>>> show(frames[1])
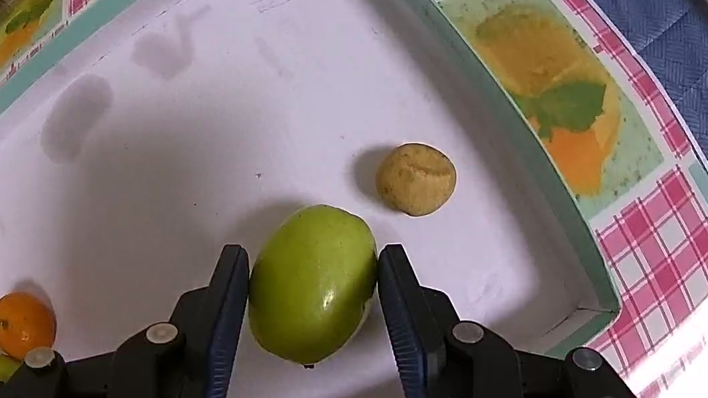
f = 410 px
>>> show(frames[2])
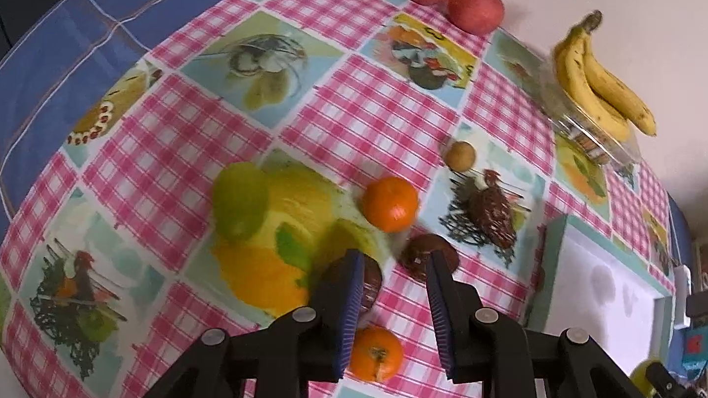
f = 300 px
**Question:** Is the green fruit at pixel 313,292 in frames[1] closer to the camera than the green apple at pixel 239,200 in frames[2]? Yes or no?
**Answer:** yes

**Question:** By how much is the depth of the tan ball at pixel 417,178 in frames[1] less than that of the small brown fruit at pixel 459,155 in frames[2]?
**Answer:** 12.2 centimetres

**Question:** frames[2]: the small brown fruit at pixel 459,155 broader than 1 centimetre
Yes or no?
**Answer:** yes

